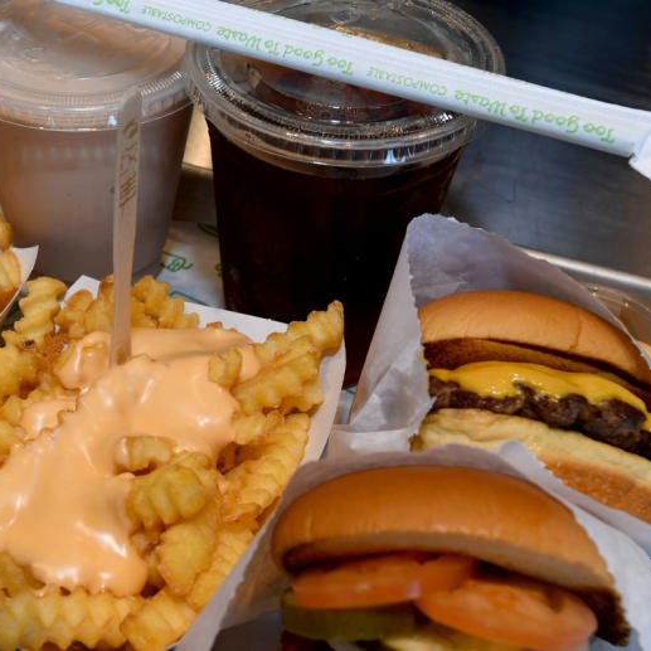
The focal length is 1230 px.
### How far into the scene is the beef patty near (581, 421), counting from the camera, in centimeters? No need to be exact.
roughly 36 cm

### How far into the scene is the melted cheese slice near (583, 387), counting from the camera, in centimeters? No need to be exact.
roughly 36 cm

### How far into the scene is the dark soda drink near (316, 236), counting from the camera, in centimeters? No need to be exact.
roughly 43 cm

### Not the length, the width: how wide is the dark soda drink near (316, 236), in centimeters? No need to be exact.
roughly 8 cm

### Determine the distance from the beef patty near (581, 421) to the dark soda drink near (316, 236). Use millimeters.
roughly 116 mm

